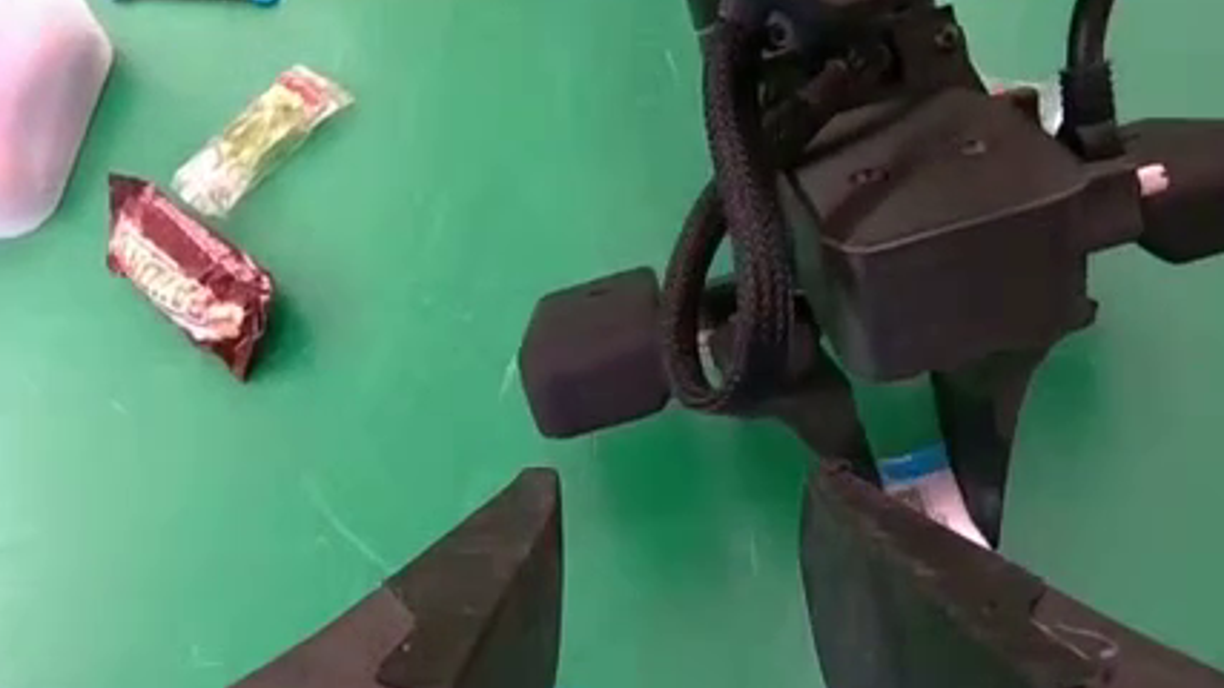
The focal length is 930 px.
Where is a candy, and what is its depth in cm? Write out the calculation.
Position in the image: (199, 279)
Opposite edges: (156, 302), (213, 234)
Size in pixels = √((213 - 156)² + (302 - 234)²) = 89 px
Real size ≈ 3.2 cm
Depth = focal length × real size / size in pixels = 930 × 3.2 / 89 = 33.4 cm
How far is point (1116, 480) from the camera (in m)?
0.270
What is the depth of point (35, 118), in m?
0.376
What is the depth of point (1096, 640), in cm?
6.5
